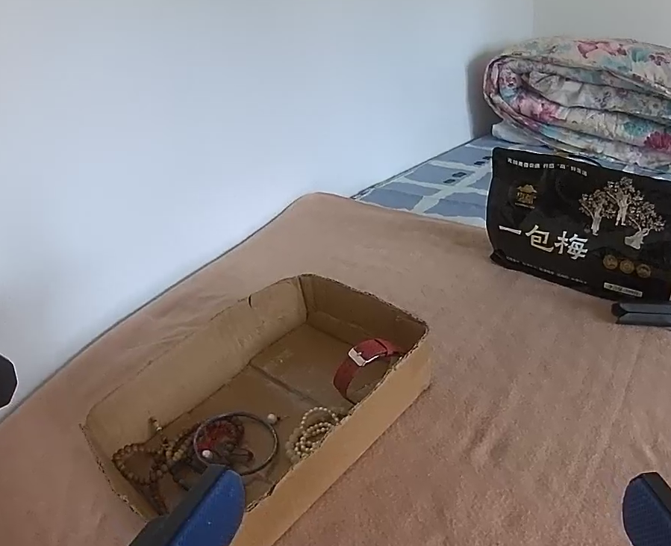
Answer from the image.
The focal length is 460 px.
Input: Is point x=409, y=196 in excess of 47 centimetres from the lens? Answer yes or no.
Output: yes
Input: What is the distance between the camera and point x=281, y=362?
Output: 43.3 centimetres
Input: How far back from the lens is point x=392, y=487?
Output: 30.3 centimetres
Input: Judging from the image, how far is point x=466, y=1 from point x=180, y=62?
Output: 82.3 centimetres
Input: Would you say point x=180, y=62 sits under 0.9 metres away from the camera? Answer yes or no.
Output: yes
